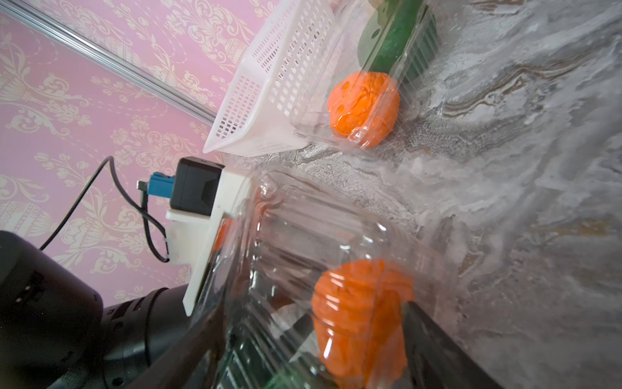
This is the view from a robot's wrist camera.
The span of the bright orange at x=366, y=89 from edge to edge is 2.6 in.
The distance from the camera to the bright orange at x=366, y=89 is 7.4 in.
Relative to the camera, the green fruit at x=381, y=61 sits at a depth of 7.7 in.
